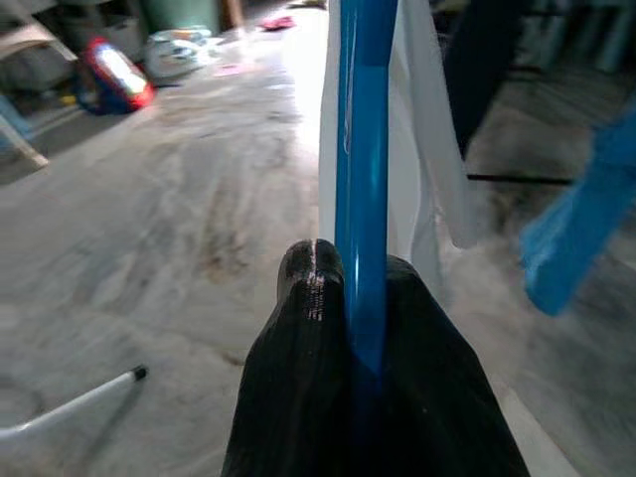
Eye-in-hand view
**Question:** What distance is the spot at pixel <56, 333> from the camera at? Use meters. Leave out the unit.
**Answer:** 0.938

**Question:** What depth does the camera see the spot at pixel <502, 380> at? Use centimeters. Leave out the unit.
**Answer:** 82.0

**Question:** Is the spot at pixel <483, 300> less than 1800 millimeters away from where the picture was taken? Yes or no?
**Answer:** Yes

